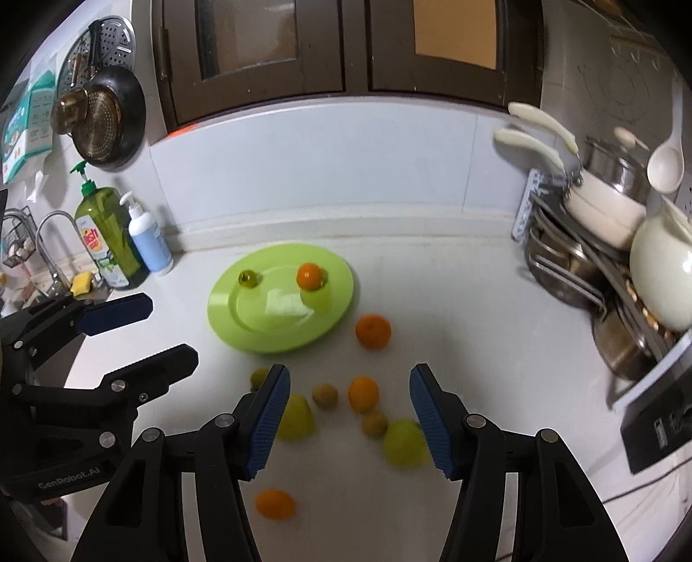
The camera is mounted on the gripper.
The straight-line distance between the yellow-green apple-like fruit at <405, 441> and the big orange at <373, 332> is 13.2 centimeters.
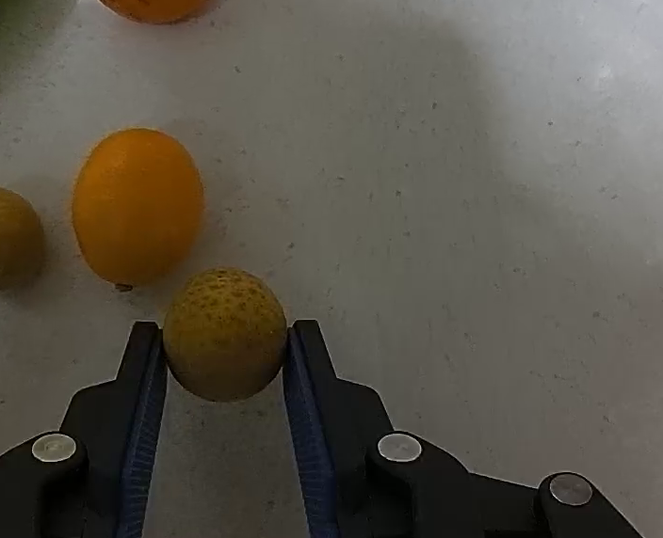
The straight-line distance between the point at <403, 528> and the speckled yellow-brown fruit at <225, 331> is 5.4 centimeters.
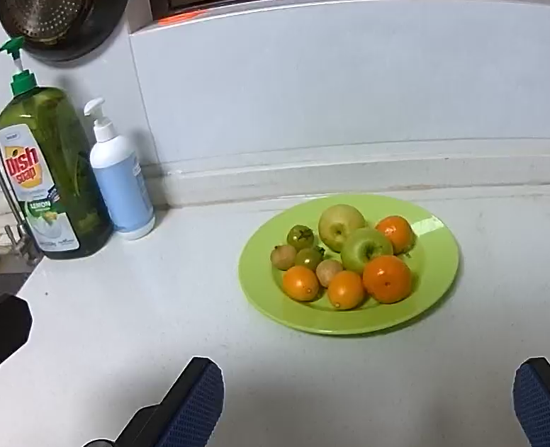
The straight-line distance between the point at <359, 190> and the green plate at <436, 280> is 21.3 centimeters.
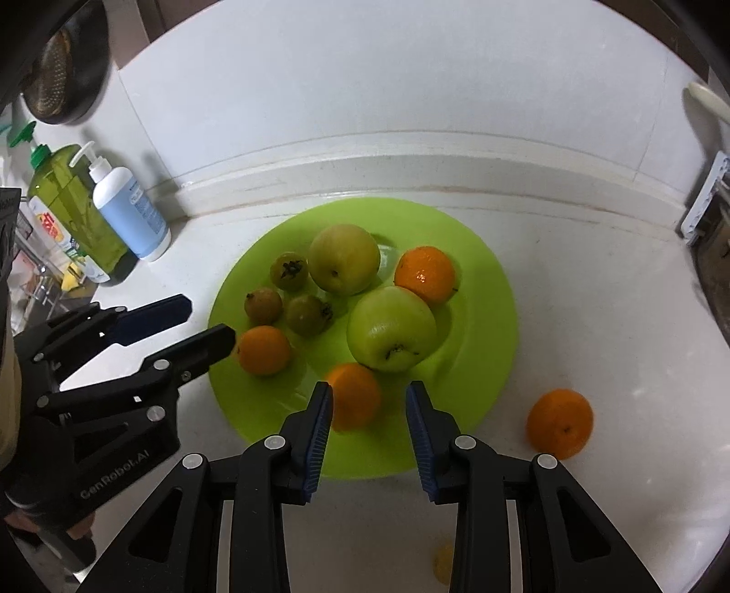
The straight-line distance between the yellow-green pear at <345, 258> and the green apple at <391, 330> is 6.0 centimeters.
